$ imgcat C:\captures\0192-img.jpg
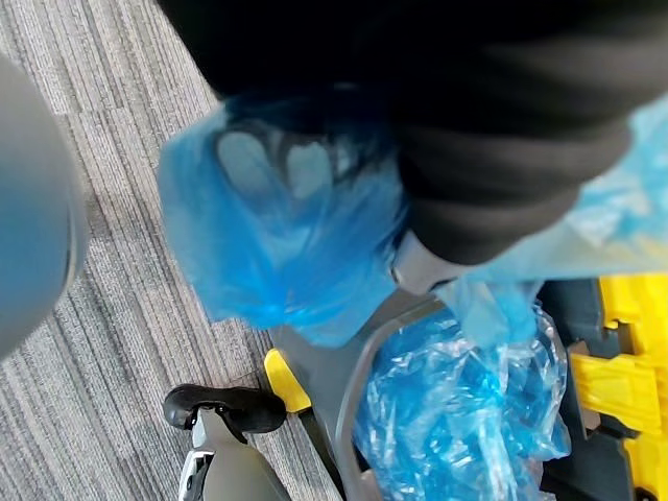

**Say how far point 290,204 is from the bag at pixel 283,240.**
around 11 mm

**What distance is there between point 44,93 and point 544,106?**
around 669 mm

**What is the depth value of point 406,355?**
around 253 mm

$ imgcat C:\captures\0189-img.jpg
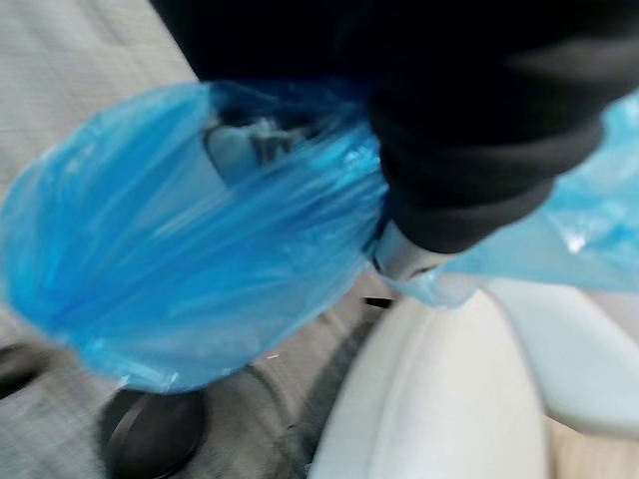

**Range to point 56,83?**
around 559 mm

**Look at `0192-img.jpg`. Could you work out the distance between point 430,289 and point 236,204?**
around 61 mm

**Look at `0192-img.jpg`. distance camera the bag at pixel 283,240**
around 92 mm

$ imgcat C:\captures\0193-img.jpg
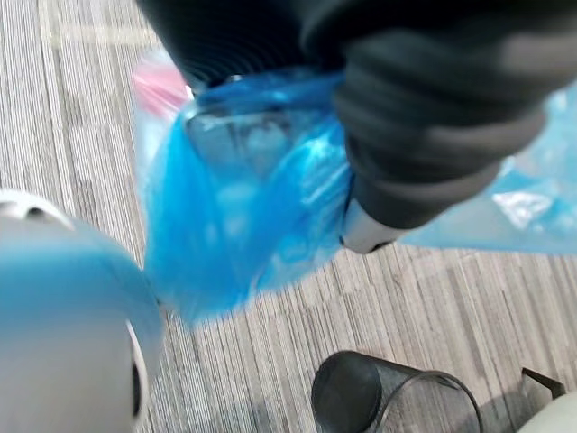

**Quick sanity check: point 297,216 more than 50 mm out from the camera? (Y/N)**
Y

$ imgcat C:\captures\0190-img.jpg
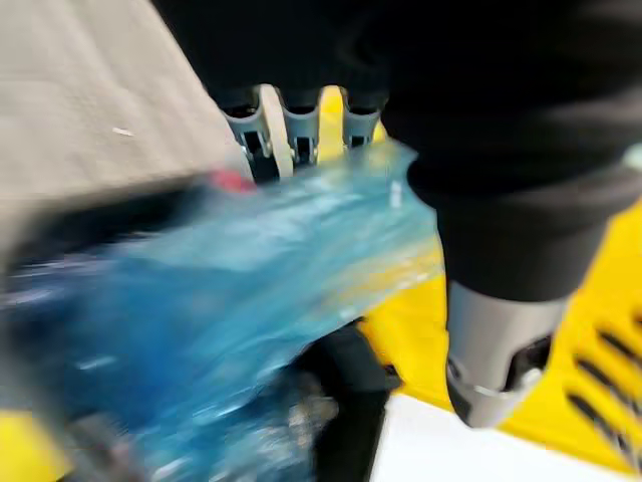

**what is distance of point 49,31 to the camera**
around 593 mm

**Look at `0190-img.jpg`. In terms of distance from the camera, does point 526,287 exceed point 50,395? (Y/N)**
N

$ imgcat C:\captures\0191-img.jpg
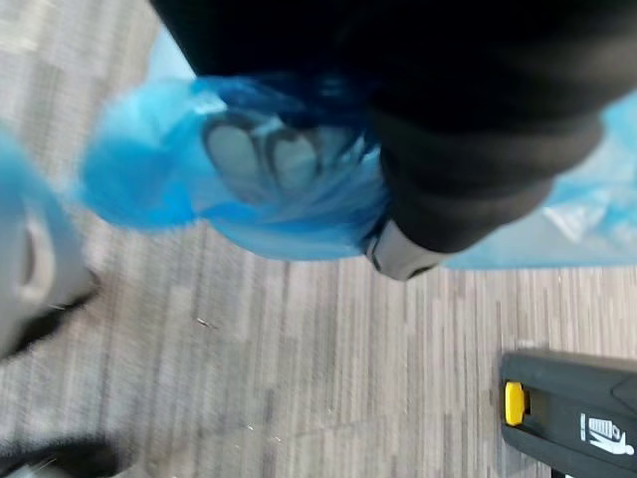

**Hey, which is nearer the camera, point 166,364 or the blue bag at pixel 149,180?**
the blue bag at pixel 149,180

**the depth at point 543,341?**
around 1276 mm

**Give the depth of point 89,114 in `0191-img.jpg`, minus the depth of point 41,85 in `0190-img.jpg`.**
-83 mm

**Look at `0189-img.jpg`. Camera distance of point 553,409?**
around 733 mm

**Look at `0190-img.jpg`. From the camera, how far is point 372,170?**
around 96 mm

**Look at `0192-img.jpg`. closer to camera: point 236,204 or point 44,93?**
point 236,204

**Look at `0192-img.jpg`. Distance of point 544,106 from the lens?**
around 47 mm

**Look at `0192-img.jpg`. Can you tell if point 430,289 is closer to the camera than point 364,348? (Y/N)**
Y

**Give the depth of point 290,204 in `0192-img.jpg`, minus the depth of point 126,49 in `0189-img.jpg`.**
-579 mm

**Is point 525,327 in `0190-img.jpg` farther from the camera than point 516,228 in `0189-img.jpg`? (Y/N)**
N

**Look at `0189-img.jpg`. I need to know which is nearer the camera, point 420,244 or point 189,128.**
point 420,244

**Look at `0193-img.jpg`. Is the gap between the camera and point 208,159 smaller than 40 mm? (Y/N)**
N

